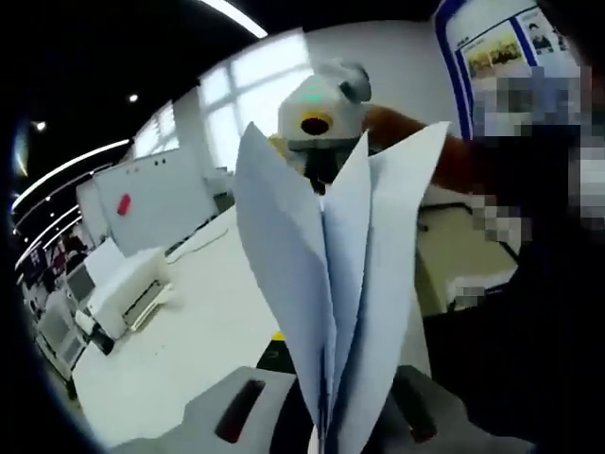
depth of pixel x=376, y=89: 1.86 metres.
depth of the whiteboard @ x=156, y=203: 0.90 metres.
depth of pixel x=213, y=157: 2.51 metres.
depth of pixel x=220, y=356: 0.32 metres.
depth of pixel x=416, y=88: 1.76 metres.
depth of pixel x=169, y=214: 1.00 metres.
